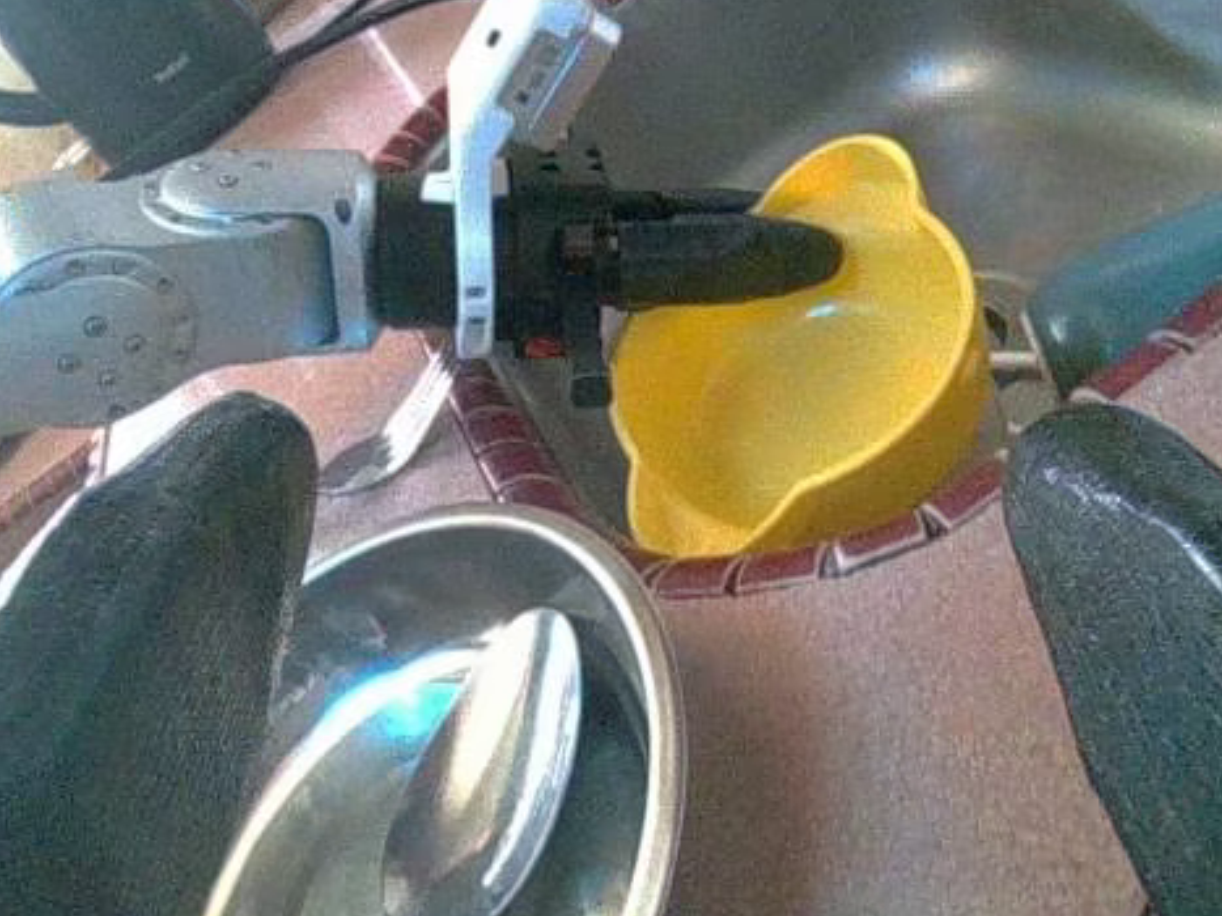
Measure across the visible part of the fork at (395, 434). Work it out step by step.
Actual size ≈ 5.0 cm
Opposite edges: (335, 495), (453, 377)
Size in pixels = √((453 − 335)² + (495 − 377)²) = 167 px
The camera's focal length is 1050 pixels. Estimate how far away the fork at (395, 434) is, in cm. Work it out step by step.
Distance = focal length × actual size ÷ size in pixels = 1050 × 5.0 ÷ 167 = 31.4 cm
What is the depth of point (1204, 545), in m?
0.07
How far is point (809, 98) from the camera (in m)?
0.57
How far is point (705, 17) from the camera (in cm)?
53.7
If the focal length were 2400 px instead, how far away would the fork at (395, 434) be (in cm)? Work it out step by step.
Distance = focal length × actual size ÷ size in pixels = 2400 × 5.0 ÷ 167 = 71.9 cm
